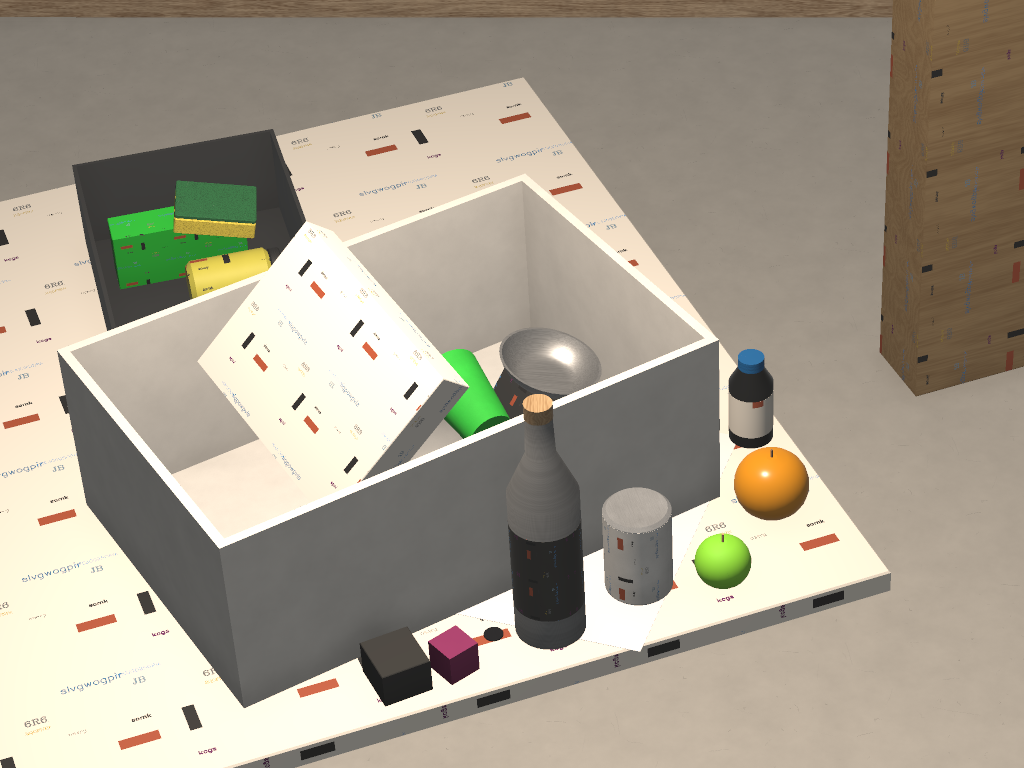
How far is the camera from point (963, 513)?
4.127m

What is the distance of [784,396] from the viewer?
14.358 ft

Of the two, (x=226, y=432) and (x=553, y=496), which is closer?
(x=553, y=496)

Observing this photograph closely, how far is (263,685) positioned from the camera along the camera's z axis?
2833 millimetres

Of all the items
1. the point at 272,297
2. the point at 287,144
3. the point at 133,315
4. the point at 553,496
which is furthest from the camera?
the point at 287,144

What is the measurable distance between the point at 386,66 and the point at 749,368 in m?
2.319

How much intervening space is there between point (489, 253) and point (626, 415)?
39.5cm

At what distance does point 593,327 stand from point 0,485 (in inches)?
27.93

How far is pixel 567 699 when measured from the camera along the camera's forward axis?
12.642 feet

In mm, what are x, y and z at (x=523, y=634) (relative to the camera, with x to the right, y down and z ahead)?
(12, 265, 2885)

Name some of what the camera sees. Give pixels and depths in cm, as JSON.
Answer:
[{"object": "cube", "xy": [454, 655], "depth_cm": 282.8}, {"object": "bowl", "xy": [549, 361], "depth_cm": 306.2}]

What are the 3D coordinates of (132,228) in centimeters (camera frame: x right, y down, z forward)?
(-47.1, -19.3, 338.8)

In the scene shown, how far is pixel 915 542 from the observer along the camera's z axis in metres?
4.080

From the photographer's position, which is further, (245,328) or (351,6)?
(351,6)

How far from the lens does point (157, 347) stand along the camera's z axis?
303.6cm

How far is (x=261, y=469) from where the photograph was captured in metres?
3.141

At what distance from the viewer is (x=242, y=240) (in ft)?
11.266

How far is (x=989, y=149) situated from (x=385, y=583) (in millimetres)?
1621
